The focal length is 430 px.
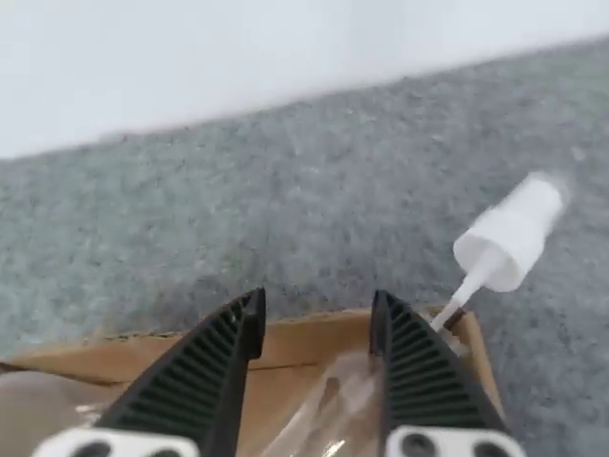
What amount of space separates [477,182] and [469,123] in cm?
4.3

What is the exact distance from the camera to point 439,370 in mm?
98

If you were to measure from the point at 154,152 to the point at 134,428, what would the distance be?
26.8 cm

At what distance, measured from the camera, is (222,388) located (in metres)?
0.10

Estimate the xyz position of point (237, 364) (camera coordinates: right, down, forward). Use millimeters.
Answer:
(-17, 34, 110)

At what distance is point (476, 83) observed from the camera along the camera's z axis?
278mm

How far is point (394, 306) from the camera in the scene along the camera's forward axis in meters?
0.12

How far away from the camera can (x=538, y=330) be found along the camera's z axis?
204 millimetres

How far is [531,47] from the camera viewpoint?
28.1cm

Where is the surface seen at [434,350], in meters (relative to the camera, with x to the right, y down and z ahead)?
(0.032, 0.030, 0.105)

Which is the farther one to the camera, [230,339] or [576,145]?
[576,145]

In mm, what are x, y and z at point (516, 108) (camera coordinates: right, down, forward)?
(130, -74, 265)

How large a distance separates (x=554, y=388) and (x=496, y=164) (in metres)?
0.12

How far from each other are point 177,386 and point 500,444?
0.07 m

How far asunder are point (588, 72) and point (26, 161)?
400 millimetres

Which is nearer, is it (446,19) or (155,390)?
(155,390)

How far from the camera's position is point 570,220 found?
0.743 ft

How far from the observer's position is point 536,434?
0.18m

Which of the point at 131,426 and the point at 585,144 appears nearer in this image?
the point at 131,426

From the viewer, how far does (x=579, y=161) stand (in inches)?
9.53

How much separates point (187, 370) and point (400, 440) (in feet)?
0.17

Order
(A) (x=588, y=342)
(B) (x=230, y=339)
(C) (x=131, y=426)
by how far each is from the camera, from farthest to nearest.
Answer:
1. (A) (x=588, y=342)
2. (B) (x=230, y=339)
3. (C) (x=131, y=426)

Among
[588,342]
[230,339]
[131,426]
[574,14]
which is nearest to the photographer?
[131,426]
